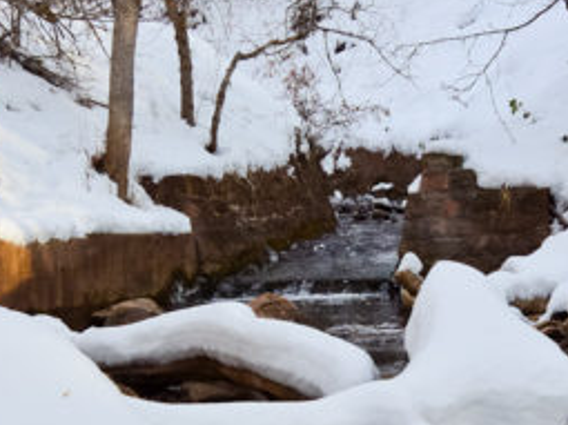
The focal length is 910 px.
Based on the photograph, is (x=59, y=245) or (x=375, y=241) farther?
(x=375, y=241)

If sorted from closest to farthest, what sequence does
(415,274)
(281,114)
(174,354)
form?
1. (174,354)
2. (415,274)
3. (281,114)

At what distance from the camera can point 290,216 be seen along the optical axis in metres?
14.3

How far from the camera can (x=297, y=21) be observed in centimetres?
1917

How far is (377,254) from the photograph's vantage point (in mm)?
13268

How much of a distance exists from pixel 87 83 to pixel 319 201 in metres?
4.38

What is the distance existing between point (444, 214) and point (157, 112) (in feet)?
15.1

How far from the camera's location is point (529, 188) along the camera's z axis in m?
11.6

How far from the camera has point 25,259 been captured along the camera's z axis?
7965 millimetres

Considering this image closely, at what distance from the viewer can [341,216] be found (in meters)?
16.8

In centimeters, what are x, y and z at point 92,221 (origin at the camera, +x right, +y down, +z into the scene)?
(-193, 9, 923)

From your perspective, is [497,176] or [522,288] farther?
[497,176]

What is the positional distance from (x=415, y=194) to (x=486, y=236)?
42.1 inches

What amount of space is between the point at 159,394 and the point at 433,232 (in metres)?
6.73

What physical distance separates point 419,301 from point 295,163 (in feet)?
31.9

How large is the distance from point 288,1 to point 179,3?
35.3ft

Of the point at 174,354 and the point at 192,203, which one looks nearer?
the point at 174,354

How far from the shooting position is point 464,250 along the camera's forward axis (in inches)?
454

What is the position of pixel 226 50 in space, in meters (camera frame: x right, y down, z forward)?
(-1.19, -3.36, 19.05)

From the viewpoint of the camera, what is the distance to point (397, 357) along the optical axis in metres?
6.97

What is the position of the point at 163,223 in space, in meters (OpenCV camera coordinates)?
(-1.41, 0.13, 10.78)

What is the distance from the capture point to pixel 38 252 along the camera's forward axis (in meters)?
8.22

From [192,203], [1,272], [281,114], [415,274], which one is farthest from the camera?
[281,114]
